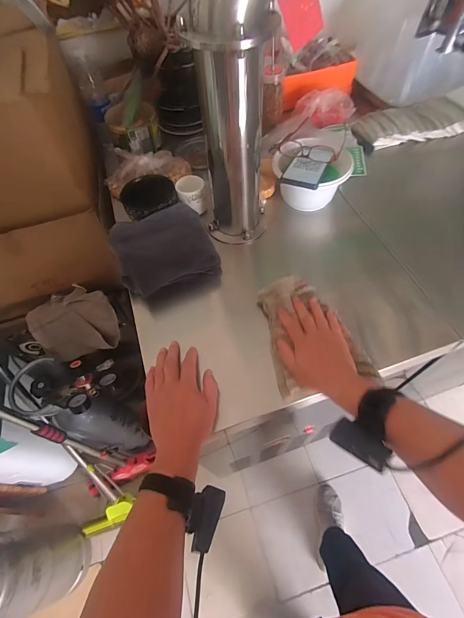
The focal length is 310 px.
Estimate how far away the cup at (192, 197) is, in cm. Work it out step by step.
Edge pixels: (198, 176), (199, 214)
Physical size ≈ 8.8 cm
Size in the image = √((199 − 198)² + (214 − 176)²) = 38 px
Distance from the camera = focal length × physical size ÷ size in the image = 310 × 8.8 ÷ 38 = 71.8 cm
